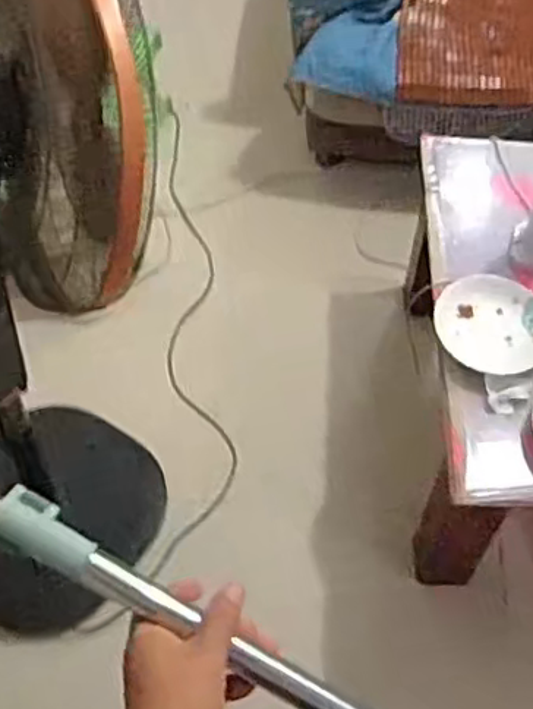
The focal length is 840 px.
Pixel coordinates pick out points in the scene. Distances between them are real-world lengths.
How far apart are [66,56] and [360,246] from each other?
1427 millimetres

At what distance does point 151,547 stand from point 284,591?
0.606 meters

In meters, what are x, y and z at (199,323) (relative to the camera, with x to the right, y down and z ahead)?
(-0.173, -0.088, 2.258)

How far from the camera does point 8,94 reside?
1014 mm

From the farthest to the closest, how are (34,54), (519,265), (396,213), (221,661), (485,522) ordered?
(396,213)
(485,522)
(519,265)
(34,54)
(221,661)

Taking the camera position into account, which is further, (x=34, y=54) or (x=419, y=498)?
(x=419, y=498)

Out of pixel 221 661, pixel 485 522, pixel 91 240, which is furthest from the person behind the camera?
pixel 485 522

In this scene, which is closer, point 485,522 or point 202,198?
point 485,522

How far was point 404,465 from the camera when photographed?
73.60 inches

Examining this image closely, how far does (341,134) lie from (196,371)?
2.392 ft

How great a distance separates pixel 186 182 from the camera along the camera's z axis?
7.501 feet

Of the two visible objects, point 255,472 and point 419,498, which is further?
point 255,472

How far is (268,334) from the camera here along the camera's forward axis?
2.310m

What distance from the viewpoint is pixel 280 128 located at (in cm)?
252.4

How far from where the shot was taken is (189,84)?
2679 mm

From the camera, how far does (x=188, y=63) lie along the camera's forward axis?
2.740 metres

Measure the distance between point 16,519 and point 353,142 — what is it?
5.572 ft

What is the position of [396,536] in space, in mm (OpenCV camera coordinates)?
(289, 398, 1892)

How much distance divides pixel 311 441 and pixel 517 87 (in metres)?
1.079

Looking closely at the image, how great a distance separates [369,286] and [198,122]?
0.717 metres

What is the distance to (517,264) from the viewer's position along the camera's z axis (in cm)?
152.6

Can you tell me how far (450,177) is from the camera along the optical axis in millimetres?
1646

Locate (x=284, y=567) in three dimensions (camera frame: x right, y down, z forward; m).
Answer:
(0.053, 0.548, 2.272)
